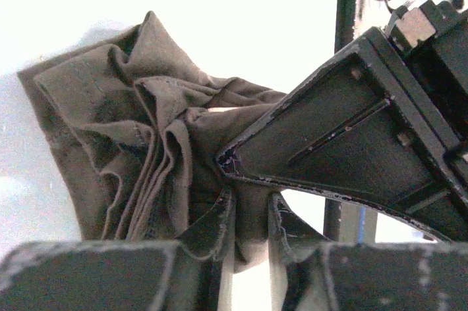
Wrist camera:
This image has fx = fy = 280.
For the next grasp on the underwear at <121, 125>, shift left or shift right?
left
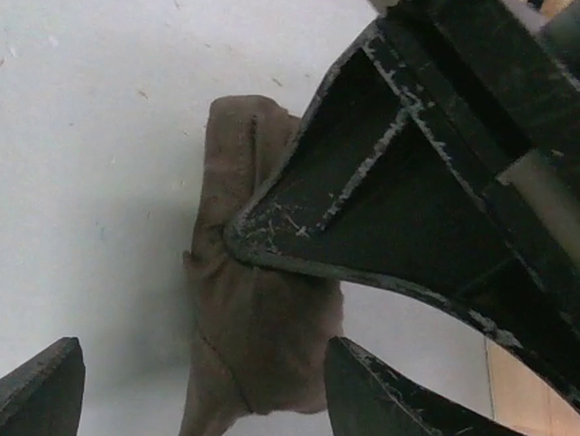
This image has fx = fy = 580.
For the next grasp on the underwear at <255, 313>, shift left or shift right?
right
